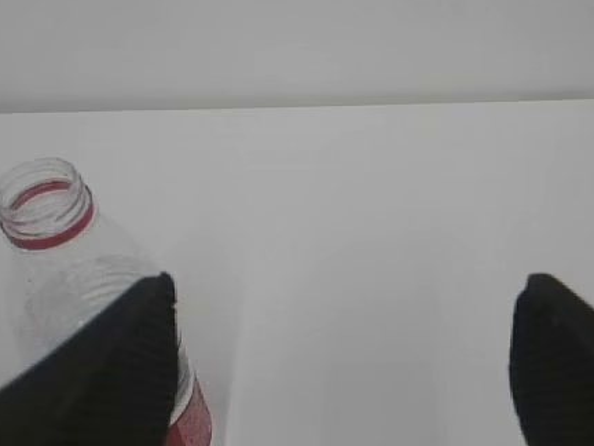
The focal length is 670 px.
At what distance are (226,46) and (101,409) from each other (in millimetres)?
524

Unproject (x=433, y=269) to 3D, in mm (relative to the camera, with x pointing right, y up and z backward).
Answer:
(96, -32, -474)

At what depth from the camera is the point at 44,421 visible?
79 millimetres

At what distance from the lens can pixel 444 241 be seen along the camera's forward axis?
0.489m

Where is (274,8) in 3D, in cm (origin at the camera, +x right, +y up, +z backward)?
(-1.9, 17.7, -54.9)

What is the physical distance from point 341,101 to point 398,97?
5.3 cm

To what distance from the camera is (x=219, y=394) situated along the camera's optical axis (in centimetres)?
42.5

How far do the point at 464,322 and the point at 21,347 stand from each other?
271 millimetres

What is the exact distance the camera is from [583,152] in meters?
0.542

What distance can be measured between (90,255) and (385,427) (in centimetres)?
21.8

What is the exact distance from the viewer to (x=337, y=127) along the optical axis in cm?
58.6

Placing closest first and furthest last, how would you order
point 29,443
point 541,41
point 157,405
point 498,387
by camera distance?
point 29,443 → point 157,405 → point 498,387 → point 541,41

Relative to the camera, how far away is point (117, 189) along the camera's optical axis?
557 millimetres

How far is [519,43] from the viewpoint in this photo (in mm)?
559

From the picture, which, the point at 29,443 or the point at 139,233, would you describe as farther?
the point at 139,233

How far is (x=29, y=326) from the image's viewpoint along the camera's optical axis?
0.884 feet

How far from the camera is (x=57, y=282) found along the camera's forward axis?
257mm

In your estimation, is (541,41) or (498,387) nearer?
(498,387)

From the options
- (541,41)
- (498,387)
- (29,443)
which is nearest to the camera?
(29,443)

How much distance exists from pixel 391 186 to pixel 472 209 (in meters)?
0.066

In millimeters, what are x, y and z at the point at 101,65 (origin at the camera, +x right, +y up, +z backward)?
(-174, 141, -608)

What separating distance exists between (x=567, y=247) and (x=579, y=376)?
0.416 m

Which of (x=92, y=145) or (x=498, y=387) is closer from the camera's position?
(x=498, y=387)
